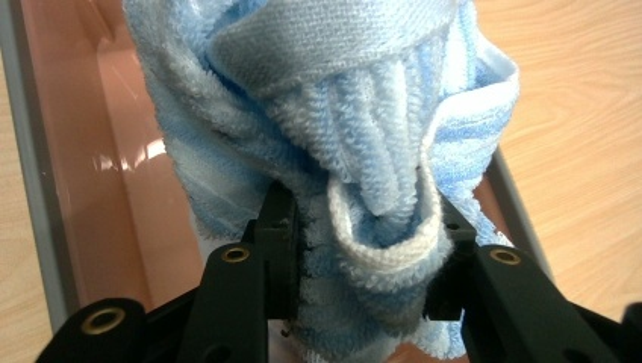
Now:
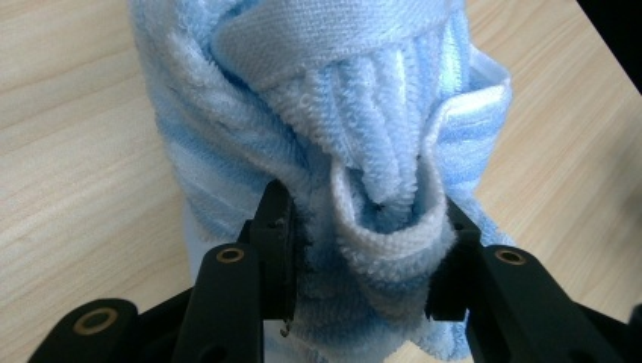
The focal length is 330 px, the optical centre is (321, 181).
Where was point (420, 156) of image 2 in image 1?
moved
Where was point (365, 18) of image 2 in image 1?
moved
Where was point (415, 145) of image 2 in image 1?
moved
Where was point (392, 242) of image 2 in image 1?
moved
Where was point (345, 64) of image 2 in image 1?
moved
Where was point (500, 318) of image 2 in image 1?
on the gripper
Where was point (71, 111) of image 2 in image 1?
hidden
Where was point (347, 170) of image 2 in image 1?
moved
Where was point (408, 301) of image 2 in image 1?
on the gripper
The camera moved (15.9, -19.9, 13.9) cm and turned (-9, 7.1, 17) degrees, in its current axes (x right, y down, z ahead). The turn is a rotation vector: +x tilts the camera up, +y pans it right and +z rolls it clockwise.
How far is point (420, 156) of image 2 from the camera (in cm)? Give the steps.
Match in image 1: it moved, so can't triangulate
Depth ≈ 8.2 cm
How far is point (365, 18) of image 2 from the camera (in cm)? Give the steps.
Match in image 1: it moved, so can't triangulate
Depth ≈ 6.7 cm
